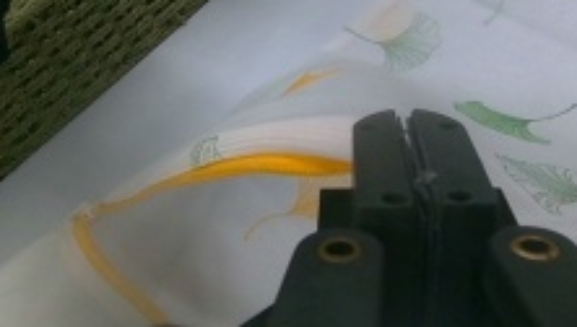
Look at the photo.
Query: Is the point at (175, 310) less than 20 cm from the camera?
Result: No
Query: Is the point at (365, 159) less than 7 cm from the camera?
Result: No
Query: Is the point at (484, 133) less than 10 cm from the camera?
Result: No
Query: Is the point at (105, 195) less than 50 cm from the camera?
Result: Yes
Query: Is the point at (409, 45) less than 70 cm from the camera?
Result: Yes
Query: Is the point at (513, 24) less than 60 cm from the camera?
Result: Yes
